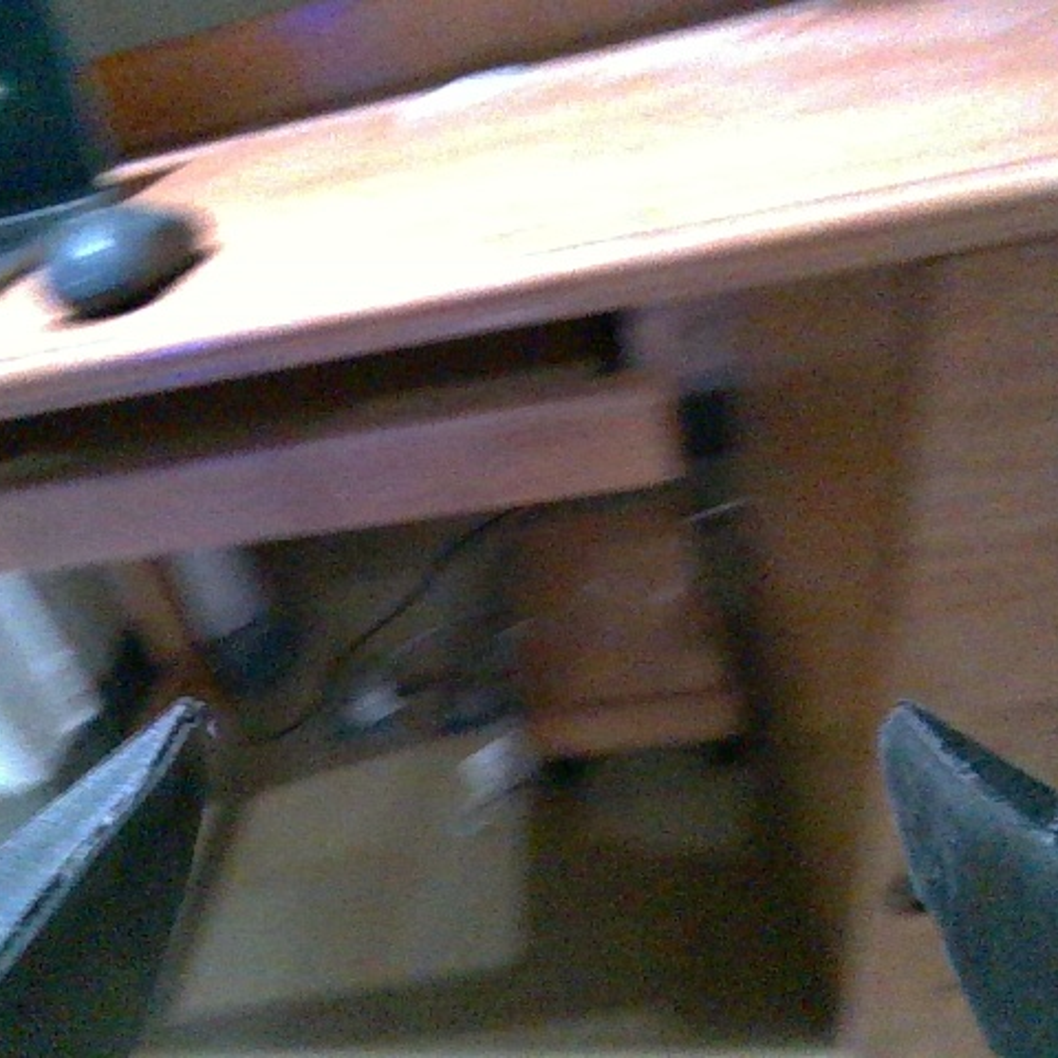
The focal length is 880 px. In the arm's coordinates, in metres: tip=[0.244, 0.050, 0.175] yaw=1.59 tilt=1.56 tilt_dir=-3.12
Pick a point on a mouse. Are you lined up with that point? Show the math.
Mouse: at (111, 254)
Where the gripper would land if it went straight down: (586, 925)
Error right in the image ≈ -0.174 m
Error up in the image ≈ 0.337 m
Image right, in the arm's axes = (cos(yaw), sin(yaw)) = (cos(1.59), sin(1.59)) = (-0.019, 1.000)
Image up, in the arm's axes = (-sin(yaw), cos(yaw)) = (-1.000, -0.019)
Move = error right * image right + error up * image up = -0.174 * (-0.019, 1.000) + 0.337 * (-1.000, -0.019) = (-0.334, -0.180) m
Goal = tip + move = (0.244, 0.050) + (-0.334, -0.180) = (-0.090, -0.130) m
Length of the move = sqrt((-0.334)^2 + (-0.180)^2) = 0.379 m
Lined up (within 0.02 m)? 0.379 >= 0.02, so no
